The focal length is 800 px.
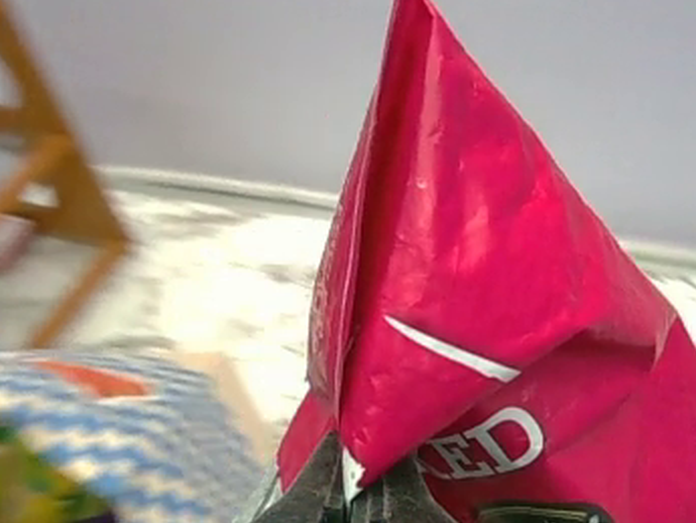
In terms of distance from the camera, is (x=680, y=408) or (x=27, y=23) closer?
(x=680, y=408)

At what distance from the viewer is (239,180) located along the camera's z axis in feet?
3.007

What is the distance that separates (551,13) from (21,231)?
0.596 metres

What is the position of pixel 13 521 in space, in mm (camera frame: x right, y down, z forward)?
(-204, 159, 480)

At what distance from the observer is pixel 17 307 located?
2.707 feet

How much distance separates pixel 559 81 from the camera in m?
0.679

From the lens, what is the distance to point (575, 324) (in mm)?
123

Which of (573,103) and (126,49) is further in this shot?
(126,49)

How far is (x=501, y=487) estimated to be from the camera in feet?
0.444

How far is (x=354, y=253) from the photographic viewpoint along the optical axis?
0.116 m

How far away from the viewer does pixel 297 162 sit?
874 mm

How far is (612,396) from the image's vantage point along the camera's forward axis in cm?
14.2

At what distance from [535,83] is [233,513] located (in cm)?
46.7

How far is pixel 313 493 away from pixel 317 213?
29.71 inches

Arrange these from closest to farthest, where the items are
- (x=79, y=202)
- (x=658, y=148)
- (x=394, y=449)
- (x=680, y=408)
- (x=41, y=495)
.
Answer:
(x=394, y=449)
(x=680, y=408)
(x=41, y=495)
(x=658, y=148)
(x=79, y=202)

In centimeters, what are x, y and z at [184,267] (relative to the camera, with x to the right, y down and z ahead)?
(-16.7, 0.8, 83.2)

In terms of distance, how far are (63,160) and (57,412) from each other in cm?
49.9

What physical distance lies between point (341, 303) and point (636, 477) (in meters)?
0.076

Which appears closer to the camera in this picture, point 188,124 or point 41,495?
point 41,495

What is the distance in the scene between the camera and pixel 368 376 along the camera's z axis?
0.373ft

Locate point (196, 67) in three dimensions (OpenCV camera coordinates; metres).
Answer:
(-0.150, -0.192, 0.830)

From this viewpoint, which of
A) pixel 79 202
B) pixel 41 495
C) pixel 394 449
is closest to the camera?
pixel 394 449

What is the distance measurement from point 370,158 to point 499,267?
0.025 m
